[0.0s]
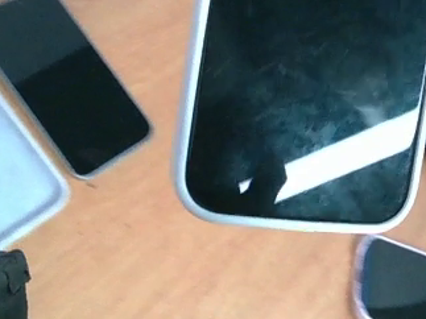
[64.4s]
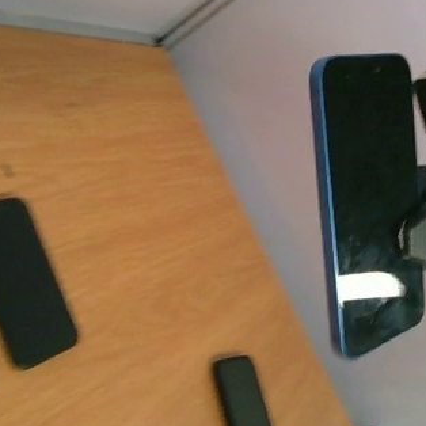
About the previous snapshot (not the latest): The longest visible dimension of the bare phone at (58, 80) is 14.3 cm.
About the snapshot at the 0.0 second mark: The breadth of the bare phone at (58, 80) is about 6.6 cm.
